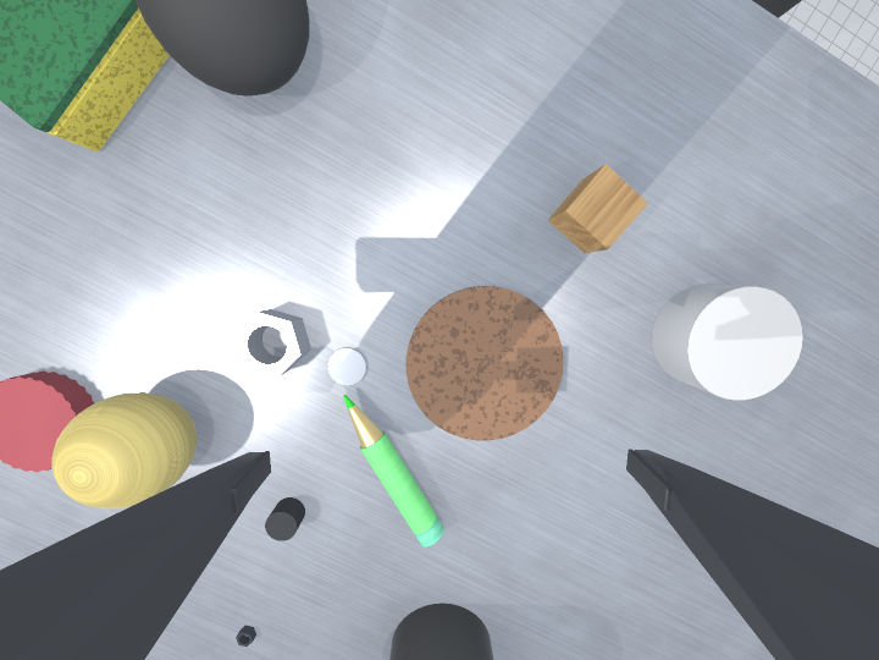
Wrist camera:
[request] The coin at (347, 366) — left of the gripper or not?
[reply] yep
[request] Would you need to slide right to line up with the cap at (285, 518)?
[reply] nope
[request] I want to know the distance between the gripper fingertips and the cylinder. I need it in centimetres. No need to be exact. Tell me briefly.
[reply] Approximately 17 cm.
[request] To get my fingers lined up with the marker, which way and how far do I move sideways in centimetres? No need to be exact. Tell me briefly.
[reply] 3 cm to the left, roughly.
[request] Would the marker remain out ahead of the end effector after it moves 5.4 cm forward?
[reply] yep
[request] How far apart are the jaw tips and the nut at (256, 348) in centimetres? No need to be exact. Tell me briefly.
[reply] Around 15 cm, I'd say.
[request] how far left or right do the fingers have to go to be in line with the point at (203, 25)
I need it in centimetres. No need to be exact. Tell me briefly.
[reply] Around 9 cm to the left.
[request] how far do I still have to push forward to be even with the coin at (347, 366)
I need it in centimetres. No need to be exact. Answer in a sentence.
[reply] It's 11 cm.
